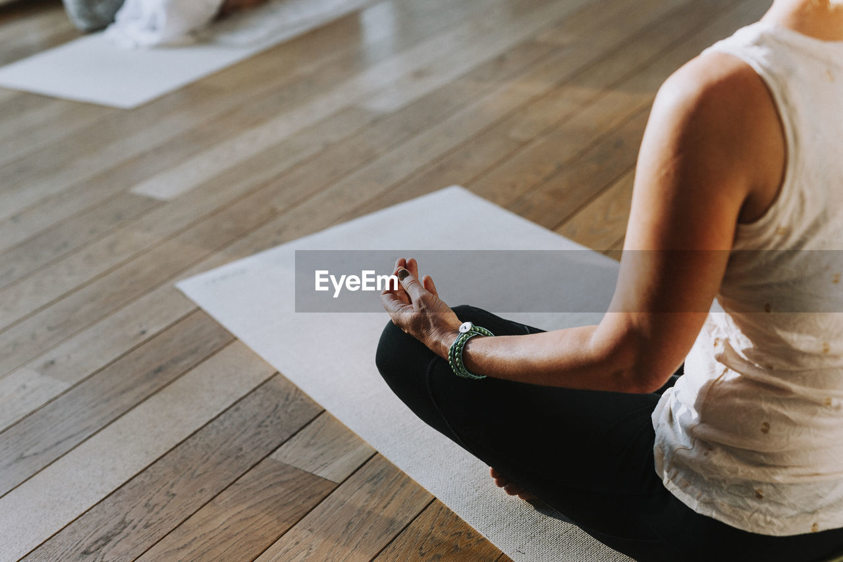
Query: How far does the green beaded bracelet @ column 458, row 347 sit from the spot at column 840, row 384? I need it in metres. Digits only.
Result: 0.4
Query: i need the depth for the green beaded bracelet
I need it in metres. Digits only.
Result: 1.4
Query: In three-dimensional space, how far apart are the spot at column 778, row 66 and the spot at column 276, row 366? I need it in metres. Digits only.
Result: 1.1
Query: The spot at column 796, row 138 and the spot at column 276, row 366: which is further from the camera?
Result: spot at column 276, row 366
